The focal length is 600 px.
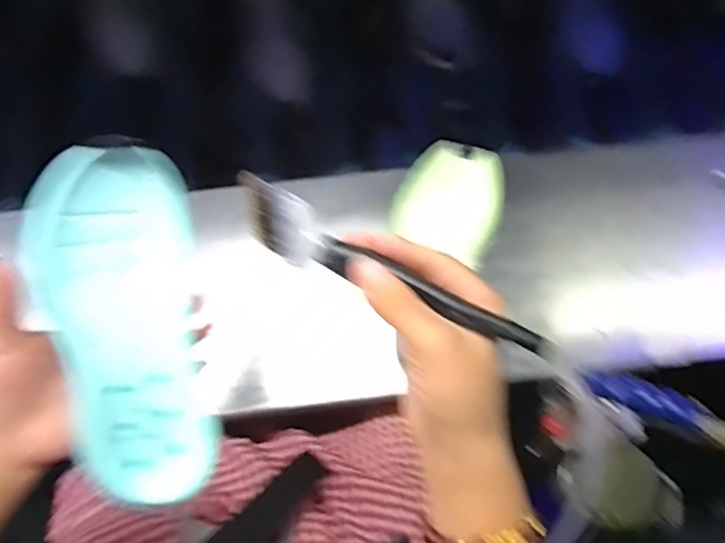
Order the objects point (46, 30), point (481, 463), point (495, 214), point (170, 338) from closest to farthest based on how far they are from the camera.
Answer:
point (481, 463), point (170, 338), point (495, 214), point (46, 30)

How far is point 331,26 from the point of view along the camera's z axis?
2.774ft

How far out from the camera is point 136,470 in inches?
13.71

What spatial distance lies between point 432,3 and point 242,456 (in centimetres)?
54.6

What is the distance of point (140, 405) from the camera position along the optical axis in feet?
1.166

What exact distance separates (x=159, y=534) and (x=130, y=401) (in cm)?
16.4

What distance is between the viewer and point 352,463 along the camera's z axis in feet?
1.837

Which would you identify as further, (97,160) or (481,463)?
(97,160)

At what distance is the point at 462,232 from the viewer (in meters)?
0.582

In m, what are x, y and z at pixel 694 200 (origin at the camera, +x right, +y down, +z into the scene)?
(0.398, -0.085, 0.713)

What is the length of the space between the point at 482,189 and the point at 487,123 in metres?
0.263

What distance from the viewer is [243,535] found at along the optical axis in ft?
1.459

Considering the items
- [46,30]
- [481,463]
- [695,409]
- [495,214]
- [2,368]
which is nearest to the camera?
[481,463]

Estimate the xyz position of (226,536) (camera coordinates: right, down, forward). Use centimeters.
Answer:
(-9.8, 19.2, 43.0)

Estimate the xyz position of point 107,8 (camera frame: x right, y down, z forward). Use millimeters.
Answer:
(-310, -319, 723)

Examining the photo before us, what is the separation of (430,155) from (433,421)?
36.8 cm

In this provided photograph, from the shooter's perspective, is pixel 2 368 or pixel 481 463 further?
pixel 2 368

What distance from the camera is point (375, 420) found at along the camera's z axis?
60.2 cm

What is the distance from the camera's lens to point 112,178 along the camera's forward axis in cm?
35.0

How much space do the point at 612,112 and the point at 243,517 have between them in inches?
24.80

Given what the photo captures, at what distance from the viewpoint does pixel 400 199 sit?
0.601 meters

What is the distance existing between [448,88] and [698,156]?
320 millimetres

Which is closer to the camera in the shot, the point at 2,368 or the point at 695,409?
the point at 2,368
